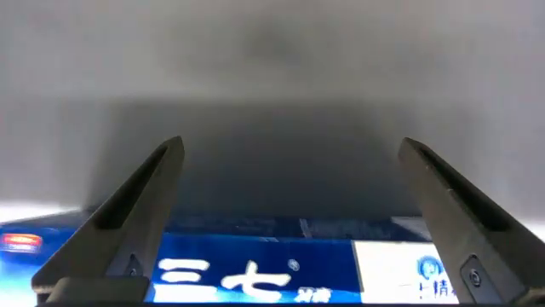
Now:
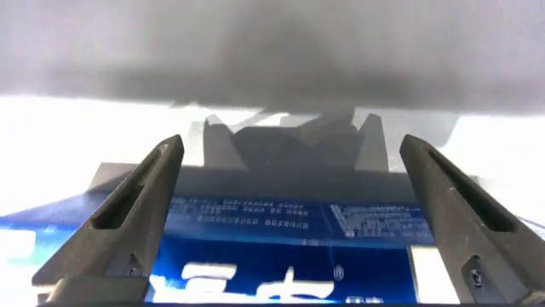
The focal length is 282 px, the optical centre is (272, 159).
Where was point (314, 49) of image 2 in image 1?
[270, 162]
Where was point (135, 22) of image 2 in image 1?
[117, 138]
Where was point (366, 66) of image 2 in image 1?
[315, 177]
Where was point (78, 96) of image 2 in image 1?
[64, 201]
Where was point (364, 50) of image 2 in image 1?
[313, 164]
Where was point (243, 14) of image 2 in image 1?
[209, 132]
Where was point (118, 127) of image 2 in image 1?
hidden
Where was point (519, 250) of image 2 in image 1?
on the gripper
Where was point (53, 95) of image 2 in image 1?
[41, 200]
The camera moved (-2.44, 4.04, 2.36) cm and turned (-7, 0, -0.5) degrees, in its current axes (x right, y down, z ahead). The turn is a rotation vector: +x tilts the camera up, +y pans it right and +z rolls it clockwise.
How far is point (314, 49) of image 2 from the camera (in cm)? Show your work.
Same point in image 1: (270, 162)
Lens distortion: small
Without the rotation = (270, 162) rotated by (7, 0, 0.5) degrees = (270, 127)
Shift in y = 127 - 49 = 78 px
Pixels from centre = 127 - 159 = -32 px
Depth = (focal length * move down - pixels from centre * move ahead) / shift = (282 * 4.04 - (-32) * 2.36) / 78 = (1139.28 - (-75.52)) / 78 = 1214.8 / 78 = 15.6 cm
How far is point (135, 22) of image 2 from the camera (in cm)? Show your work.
Same point in image 1: (117, 138)
Lens distortion: small
Without the rotation = (117, 138) rotated by (7, 0, 0.5) degrees = (115, 101)
Shift in y = 101 - 22 = 79 px
Pixels from centre = 101 - 159 = -58 px
Depth = (focal length * move down - pixels from centre * move ahead) / shift = (282 * 4.04 - (-58) * 2.36) / 79 = (1139.28 - (-136.88)) / 79 = 1276.16 / 79 = 16.2 cm
